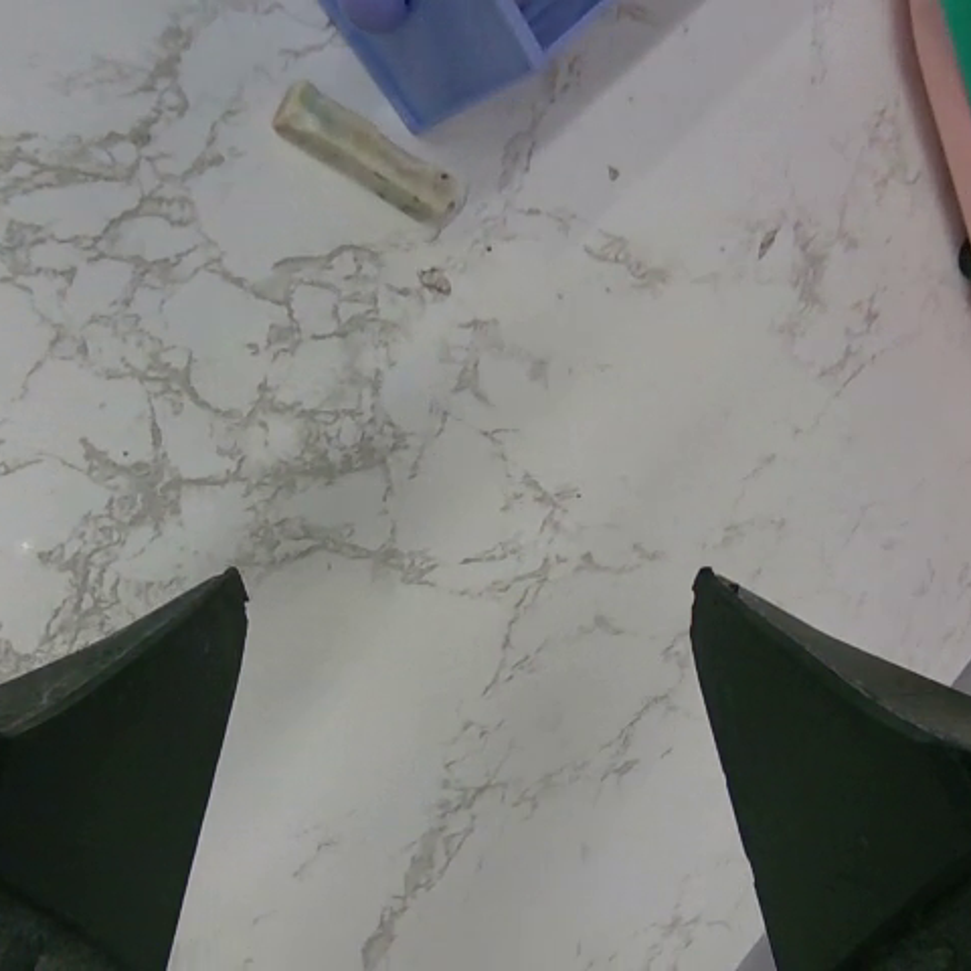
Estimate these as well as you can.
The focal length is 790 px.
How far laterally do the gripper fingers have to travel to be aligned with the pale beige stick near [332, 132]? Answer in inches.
The horizontal offset in the image from the tool tip to the pale beige stick near [332, 132] is 1.5 inches left.
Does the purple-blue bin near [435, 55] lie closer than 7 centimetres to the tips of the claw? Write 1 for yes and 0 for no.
0
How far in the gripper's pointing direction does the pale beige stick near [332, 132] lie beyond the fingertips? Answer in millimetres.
To be level with the pale beige stick near [332, 132], the gripper must still advance 140 millimetres.
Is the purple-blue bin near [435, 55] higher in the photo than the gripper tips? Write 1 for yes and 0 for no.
1.
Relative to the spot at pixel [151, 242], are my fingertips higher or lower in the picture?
In the picture, the fingertips appear lower than the spot at pixel [151, 242].
